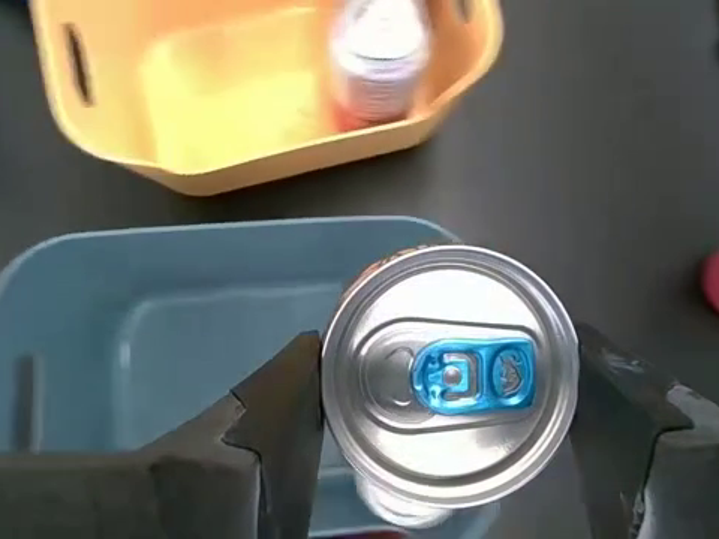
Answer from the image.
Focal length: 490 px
Question: Compute the depth of the soda can located at column 448, row 393 in camera coordinates. Report lengths in centimeters.
Answer: 9.6 cm.

Question: How far does the camera sit from pixel column 108, row 147 in centimeters?
Answer: 33.2 cm.

Question: Need to know the nearer one: the blue bin located at column 83, row 322 or pixel column 601, row 503.
Answer: Pixel column 601, row 503.

Question: Is pixel column 156, row 223 more distant from the camera than 56 cm? Write 1 for yes and 0 for no.
Answer: 0

Question: Compute the depth of pixel column 382, row 178 in camera coordinates. Report lengths in centimeters.
Answer: 41.8 cm.

Question: Is pixel column 349, row 348 at less than 23 cm from the camera? Write 1 for yes and 0 for no.
Answer: 1

